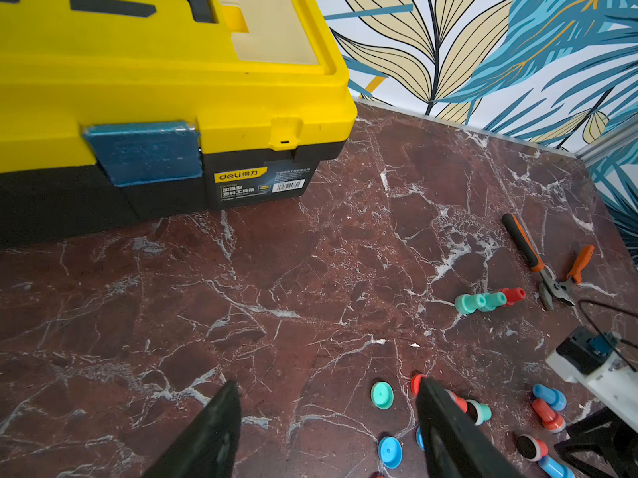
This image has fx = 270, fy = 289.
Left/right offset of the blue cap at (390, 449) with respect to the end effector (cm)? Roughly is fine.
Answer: From here, 7 centimetres right.
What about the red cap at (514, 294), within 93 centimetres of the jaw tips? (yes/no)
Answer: Yes
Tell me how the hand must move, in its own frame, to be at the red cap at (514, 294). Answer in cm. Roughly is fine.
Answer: Shift 29 centimetres right, 17 centimetres down and 27 centimetres forward.
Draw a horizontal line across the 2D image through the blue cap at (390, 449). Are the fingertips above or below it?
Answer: In the 2D image, the fingertips are above the blue cap at (390, 449).
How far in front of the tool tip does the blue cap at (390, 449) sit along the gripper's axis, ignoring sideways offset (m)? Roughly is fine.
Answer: That'd be 0.11 metres.
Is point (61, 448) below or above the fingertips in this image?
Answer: Point (61, 448) appears below the fingertips in the image.
